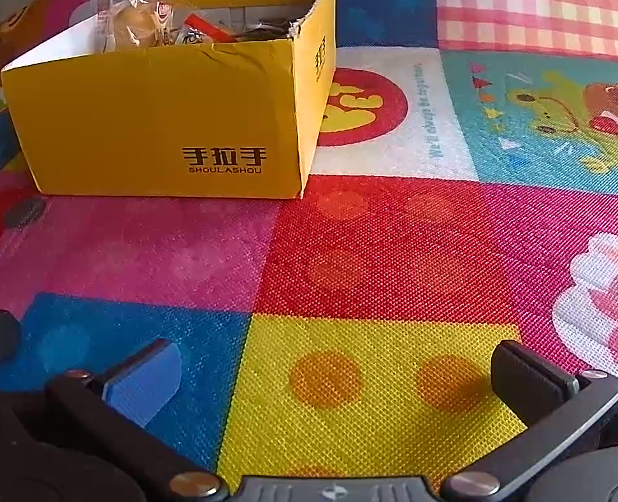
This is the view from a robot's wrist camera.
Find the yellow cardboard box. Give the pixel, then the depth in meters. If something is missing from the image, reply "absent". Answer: (x=165, y=120), 0.21 m
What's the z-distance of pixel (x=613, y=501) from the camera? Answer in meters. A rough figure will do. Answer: The camera is 0.05 m from pixel (x=613, y=501).
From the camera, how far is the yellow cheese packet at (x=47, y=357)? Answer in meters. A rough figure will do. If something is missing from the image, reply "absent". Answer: absent
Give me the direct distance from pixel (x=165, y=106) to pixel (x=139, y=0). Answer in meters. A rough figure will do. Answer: 0.15 m or so.
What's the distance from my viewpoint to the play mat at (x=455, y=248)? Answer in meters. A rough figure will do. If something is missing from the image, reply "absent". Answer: Its depth is about 0.20 m.
